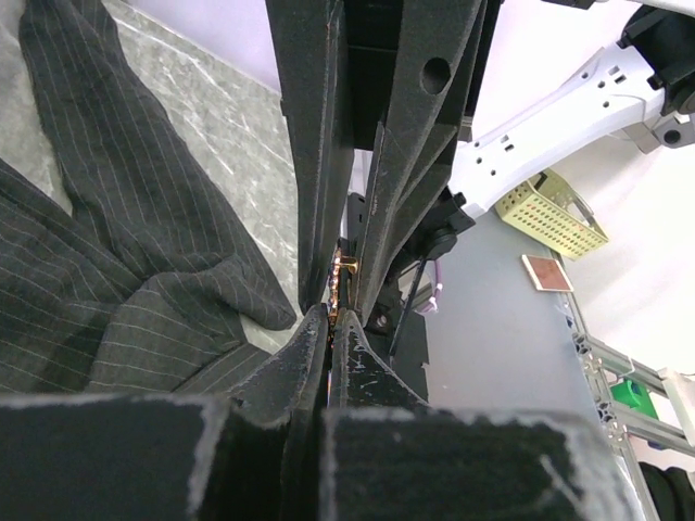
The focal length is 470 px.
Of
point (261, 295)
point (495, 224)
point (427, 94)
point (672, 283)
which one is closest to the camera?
point (427, 94)

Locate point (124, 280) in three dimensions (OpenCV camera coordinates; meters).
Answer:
(-0.168, 0.015, 0.355)

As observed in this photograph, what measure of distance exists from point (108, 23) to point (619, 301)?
5.099 feet

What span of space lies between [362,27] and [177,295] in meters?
0.233

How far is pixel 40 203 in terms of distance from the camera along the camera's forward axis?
318 millimetres

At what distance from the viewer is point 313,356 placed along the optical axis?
0.101 metres

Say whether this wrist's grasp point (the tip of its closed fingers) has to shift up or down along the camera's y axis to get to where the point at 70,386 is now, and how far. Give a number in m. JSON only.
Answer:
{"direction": "down", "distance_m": 0.062}

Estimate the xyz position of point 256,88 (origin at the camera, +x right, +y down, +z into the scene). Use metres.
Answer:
(-0.121, -0.231, 0.632)

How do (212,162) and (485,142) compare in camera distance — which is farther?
(212,162)

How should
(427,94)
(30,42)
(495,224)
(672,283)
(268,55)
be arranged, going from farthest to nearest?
(672,283) > (495,224) > (268,55) > (30,42) > (427,94)

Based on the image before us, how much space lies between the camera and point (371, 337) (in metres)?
0.508

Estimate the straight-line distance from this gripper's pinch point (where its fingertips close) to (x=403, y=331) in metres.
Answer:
0.400

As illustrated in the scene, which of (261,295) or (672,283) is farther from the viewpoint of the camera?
(672,283)

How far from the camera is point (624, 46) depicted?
1.294ft

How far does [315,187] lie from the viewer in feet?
0.471

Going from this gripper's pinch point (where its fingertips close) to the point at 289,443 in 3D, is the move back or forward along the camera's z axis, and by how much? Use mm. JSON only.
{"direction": "back", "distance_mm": 102}

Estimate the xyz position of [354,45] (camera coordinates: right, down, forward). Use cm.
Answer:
(0.2, -7.0, 15.1)

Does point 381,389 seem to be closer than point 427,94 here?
Yes

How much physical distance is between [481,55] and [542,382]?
61.9 centimetres

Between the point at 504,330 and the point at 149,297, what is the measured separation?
0.537 meters

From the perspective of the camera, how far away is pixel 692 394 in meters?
0.892

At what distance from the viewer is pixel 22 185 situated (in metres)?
0.312

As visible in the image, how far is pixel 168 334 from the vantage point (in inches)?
12.32

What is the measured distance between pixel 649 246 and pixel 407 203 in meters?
1.397

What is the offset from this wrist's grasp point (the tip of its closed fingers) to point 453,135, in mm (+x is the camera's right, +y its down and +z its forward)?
(41, -63, 17)

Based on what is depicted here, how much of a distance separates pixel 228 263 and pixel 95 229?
112 millimetres

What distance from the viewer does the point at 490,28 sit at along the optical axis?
6.19 inches
